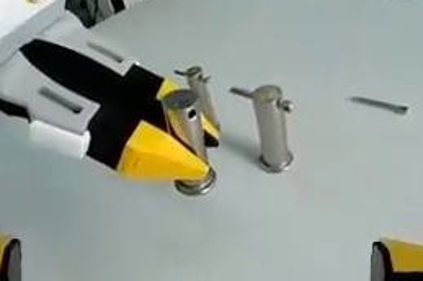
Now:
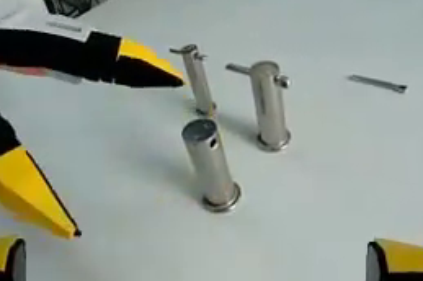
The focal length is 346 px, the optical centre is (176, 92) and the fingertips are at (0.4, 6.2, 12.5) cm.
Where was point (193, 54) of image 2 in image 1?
[197, 76]
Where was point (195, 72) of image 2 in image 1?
[198, 94]
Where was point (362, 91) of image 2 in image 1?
[364, 112]
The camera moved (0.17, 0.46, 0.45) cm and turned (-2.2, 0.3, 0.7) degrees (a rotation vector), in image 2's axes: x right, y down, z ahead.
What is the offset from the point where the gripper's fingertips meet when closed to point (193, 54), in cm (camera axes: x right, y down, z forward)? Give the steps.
Same point in image 1: (197, 76)
Lens distortion: small
Without the rotation = (197, 76) rotated by (2.2, -0.3, -0.7) degrees = (195, 62)
Shift in y = 62 − 54 = 8 px, too small to triangulate
Estimated depth ≈ 26.2 cm
Right of the camera = (x − centre x) × depth / focal length = (193 − 176) × 26.2 / 346 = 1.3 cm
Down from the camera = (y − centre y) × depth / focal length = (54 − 92) × 26.2 / 346 = -2.9 cm
Offset = (right, down, depth) − fingertips = (1.3, -2.9, 26.2) − (0.4, 6.2, 12.5) = (0.9, -9.1, 13.7) cm
Would the fingertips close on that exact spot? no
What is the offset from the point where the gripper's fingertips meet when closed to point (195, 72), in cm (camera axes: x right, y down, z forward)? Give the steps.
Same point in image 1: (198, 94)
Lens distortion: small
Without the rotation = (198, 94) rotated by (2.2, -0.3, -0.7) degrees = (196, 80)
Shift in y = 80 − 72 = 8 px, too small to triangulate
Estimated depth ≈ 27.1 cm
Right of the camera = (x − centre x) × depth / focal length = (195 − 176) × 27.1 / 346 = 1.5 cm
Down from the camera = (y − centre y) × depth / focal length = (72 − 92) × 27.1 / 346 = -1.6 cm
Offset = (right, down, depth) − fingertips = (1.5, -1.6, 27.1) − (0.4, 6.2, 12.5) = (1.1, -7.8, 14.6) cm
Would the fingertips close on that exact spot? no
